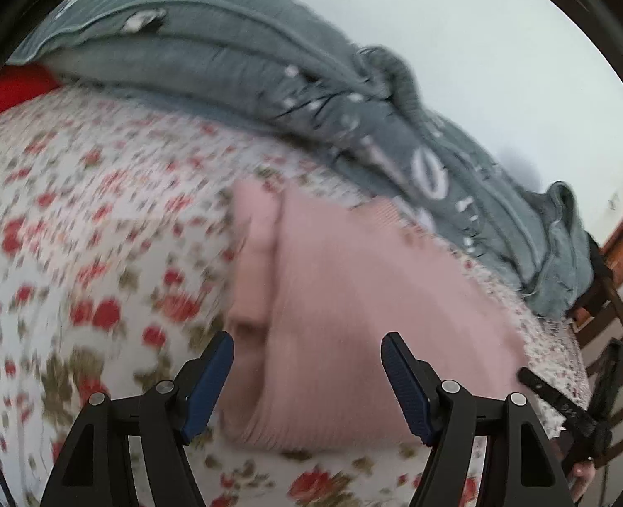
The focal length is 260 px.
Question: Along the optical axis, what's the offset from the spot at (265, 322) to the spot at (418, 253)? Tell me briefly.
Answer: by 16.2 centimeters

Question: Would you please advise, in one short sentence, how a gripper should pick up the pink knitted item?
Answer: Pinch a fold of the fabric gently and lift slowly so the knit doesn't snag or stretch.

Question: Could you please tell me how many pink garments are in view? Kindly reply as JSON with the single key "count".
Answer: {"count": 1}

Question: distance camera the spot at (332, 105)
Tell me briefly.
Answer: 31.5 centimeters.

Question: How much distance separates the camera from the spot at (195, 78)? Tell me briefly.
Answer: About 27.1 centimeters.

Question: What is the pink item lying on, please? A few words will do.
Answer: A white fabric with red flowers

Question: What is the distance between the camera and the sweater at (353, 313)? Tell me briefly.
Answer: Maybe 14.7 centimeters.

